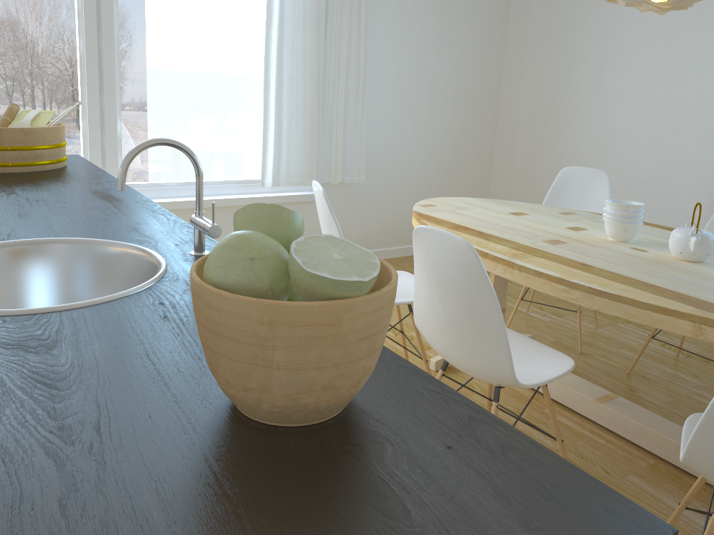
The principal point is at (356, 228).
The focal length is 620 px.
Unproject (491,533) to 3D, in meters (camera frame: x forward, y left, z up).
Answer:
(0.46, -0.10, -0.23)

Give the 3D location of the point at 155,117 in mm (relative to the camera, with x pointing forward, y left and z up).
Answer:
(3630, 1187, 655)

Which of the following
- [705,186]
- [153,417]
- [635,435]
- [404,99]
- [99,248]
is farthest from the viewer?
[404,99]

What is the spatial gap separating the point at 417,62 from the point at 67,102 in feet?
7.77

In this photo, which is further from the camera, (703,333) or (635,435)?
(635,435)

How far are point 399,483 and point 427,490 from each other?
2cm

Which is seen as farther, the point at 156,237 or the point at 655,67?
the point at 655,67

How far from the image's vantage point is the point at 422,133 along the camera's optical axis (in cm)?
467

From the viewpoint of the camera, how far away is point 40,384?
642 mm

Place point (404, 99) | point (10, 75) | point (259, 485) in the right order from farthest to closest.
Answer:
point (404, 99)
point (10, 75)
point (259, 485)

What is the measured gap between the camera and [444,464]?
1.79 ft

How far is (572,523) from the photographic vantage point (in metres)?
0.48

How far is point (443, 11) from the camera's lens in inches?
178

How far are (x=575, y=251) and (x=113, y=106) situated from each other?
2.59 meters

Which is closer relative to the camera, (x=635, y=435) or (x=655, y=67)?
(x=635, y=435)

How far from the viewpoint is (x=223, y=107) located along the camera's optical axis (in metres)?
3.85

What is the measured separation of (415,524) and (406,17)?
14.0ft

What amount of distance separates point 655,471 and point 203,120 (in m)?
2.99

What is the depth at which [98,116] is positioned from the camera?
343cm

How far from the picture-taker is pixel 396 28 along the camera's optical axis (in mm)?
4328

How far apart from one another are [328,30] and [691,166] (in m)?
2.41

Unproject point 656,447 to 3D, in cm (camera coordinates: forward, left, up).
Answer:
(227, -110, -81)

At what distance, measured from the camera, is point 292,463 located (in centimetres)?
54
